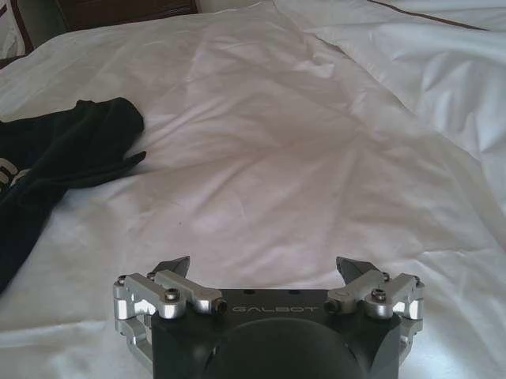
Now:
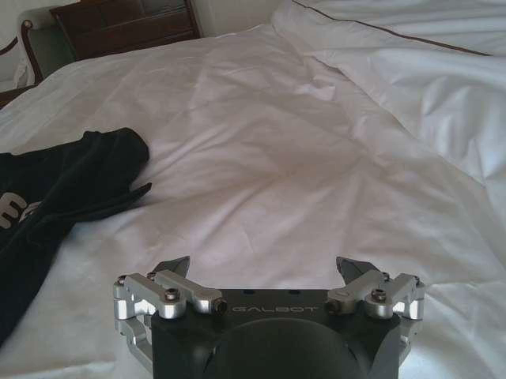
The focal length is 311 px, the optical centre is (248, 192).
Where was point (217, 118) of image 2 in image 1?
[214, 90]
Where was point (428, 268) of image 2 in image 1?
[421, 236]
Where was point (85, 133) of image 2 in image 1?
[78, 102]
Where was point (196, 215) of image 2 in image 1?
[191, 184]
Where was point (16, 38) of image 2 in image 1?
[5, 6]
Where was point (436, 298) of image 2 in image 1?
[425, 264]
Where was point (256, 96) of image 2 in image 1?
[254, 71]
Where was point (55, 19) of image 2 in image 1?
out of view
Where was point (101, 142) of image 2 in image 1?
[94, 111]
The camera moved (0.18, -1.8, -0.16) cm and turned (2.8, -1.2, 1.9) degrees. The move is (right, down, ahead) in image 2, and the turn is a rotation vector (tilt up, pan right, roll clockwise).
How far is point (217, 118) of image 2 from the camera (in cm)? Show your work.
Match in image 1: (214, 90)
Lens distortion: small
Corrected for the turn = (214, 90) rotated by (-2.8, 1.2, -1.9) degrees = (218, 108)
Shift in y = 108 − 118 = -10 px
Pixels from centre = 108 − 192 = -84 px
Depth = (focal length × move down − pixels from centre × move ahead) ÷ shift = (311 × (-1.8) − (-84) × (-0.16)) ÷ (-10) = (-559.8 − 13.44) ÷ (-10) = -573.24 ÷ (-10) = 57.3 cm
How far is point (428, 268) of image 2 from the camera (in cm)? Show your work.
Match in image 1: (421, 236)
Lens distortion: small
Corrected for the turn = (421, 236) rotated by (-2.8, 1.2, -1.9) degrees = (433, 246)
Shift in y = 246 − 268 = -22 px
Pixels from centre = 246 − 192 = 54 px
Depth = (focal length × move down − pixels from centre × move ahead) ÷ shift = (311 × (-1.8) − 54 × (-0.16)) ÷ (-22) = (-559.8 − (-8.64)) ÷ (-22) = -551.16 ÷ (-22) = 25.1 cm
